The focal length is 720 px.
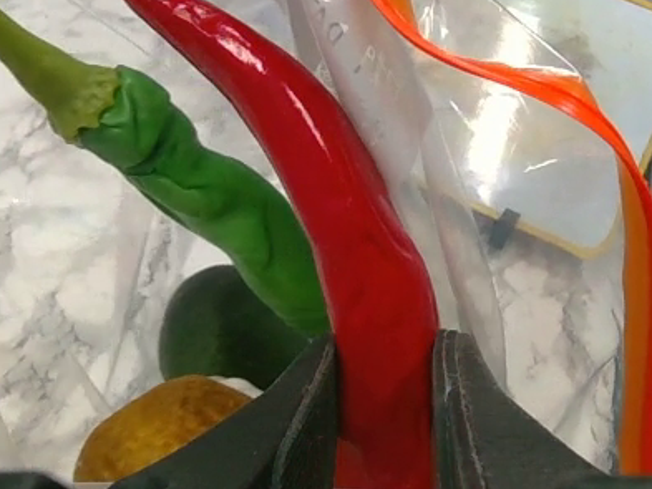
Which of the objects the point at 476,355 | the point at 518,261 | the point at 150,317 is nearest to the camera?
the point at 476,355

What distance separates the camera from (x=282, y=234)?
6.97 inches

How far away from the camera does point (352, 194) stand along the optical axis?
0.423 feet

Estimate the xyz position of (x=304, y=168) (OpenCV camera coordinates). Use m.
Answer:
(-0.003, -0.014, 0.130)

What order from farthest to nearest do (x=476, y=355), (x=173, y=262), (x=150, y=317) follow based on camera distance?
(x=173, y=262)
(x=150, y=317)
(x=476, y=355)

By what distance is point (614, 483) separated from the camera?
3.2 cm

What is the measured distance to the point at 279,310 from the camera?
18.6 cm

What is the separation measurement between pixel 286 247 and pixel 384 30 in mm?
67

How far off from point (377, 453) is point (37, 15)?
676mm

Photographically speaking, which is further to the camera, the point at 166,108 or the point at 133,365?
the point at 133,365

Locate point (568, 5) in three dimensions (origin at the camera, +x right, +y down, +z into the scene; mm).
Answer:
(196, -193, 562)

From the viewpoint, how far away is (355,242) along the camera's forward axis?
0.129 m

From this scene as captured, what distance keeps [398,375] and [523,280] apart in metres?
0.431

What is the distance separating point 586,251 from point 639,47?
0.557 feet

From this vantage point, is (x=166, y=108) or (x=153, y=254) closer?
(x=166, y=108)

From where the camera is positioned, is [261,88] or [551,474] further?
[261,88]

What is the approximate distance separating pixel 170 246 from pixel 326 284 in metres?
0.389

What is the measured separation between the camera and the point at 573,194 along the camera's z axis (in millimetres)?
546

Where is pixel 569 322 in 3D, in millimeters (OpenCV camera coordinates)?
(181, 58, 515)

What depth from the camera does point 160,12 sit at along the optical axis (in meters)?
0.134

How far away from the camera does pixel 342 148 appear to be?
0.129m

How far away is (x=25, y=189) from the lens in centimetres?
52.5

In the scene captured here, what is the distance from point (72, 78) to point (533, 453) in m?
0.122
